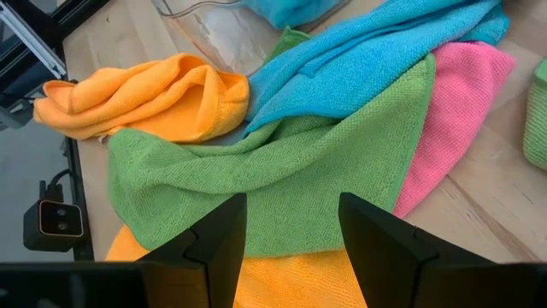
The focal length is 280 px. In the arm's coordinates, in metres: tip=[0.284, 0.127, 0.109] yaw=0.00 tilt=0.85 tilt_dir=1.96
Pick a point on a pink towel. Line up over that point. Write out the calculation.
Pink towel: at (475, 68)
Going straight down, the gripper lands at: (347, 239)
Offset right in the image ≈ 0.104 m
Offset up in the image ≈ 0.106 m
Image right, in the arm's axes = (cos(yaw), sin(yaw)) = (cos(0.00), sin(0.00)) = (1.000, 0.000)
Image up, in the arm's axes = (-sin(yaw), cos(yaw)) = (0.000, 1.000)
Move = offset right × image right + offset up × image up = 0.104 × (1.000, 0.000) + 0.106 × (0.000, 1.000) = (0.104, 0.106) m
Goal = tip + move = (0.284, 0.127) + (0.104, 0.106) = (0.388, 0.233) m
Length of the move = √(0.104² + 0.106²) = 0.148 m
Lined up to begin with (within 0.02 m)? 0.148 ≥ 0.02, so no
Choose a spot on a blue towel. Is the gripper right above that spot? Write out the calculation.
Blue towel: at (291, 13)
Going straight down, the gripper lands at: (347, 239)
Offset right in the image ≈ -0.032 m
Offset up in the image ≈ 0.238 m
Image right, in the arm's axes = (cos(yaw), sin(yaw)) = (cos(0.00), sin(0.00)) = (1.000, 0.000)
Image up, in the arm's axes = (-sin(yaw), cos(yaw)) = (0.000, 1.000)
Move = offset right × image right + offset up × image up = -0.032 × (1.000, 0.000) + 0.238 × (0.000, 1.000) = (-0.032, 0.238) m
Goal = tip + move = (0.284, 0.127) + (-0.032, 0.238) = (0.252, 0.365) m
Length of the move = √((-0.032)² + 0.238²) = 0.240 m
Lined up (within 0.02 m)? 0.240 ≥ 0.02, so no
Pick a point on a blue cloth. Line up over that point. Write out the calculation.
Blue cloth: at (329, 75)
Going straight down, the gripper lands at: (347, 239)
Offset right in the image ≈ 0.007 m (measured in the arm's xy plane; from this camera angle, the point appears left of the landing spot)
Offset up in the image ≈ 0.114 m
Image right, in the arm's axes = (cos(yaw), sin(yaw)) = (cos(0.00), sin(0.00)) = (1.000, 0.000)
Image up, in the arm's axes = (-sin(yaw), cos(yaw)) = (0.000, 1.000)
Move = offset right × image right + offset up × image up = 0.007 × (1.000, 0.000) + 0.114 × (0.000, 1.000) = (0.007, 0.114) m
Goal = tip + move = (0.284, 0.127) + (0.007, 0.114) = (0.291, 0.241) m
Length of the move = √(0.007² + 0.114²) = 0.114 m
Lined up to begin with (within 0.02 m)? 0.114 ≥ 0.02, so no
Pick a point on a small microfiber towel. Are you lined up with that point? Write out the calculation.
Small microfiber towel: at (172, 98)
Going straight down, the gripper lands at: (347, 239)
Offset right in the image ≈ -0.175 m
Offset up in the image ≈ 0.159 m
Image right, in the arm's axes = (cos(yaw), sin(yaw)) = (cos(0.00), sin(0.00)) = (1.000, 0.000)
Image up, in the arm's axes = (-sin(yaw), cos(yaw)) = (0.000, 1.000)
Move = offset right × image right + offset up × image up = -0.175 × (1.000, 0.000) + 0.159 × (0.000, 1.000) = (-0.175, 0.159) m
Goal = tip + move = (0.284, 0.127) + (-0.175, 0.159) = (0.109, 0.286) m
Length of the move = √((-0.175)² + 0.159²) = 0.236 m
Lined up (within 0.02 m)? 0.236 ≥ 0.02, so no
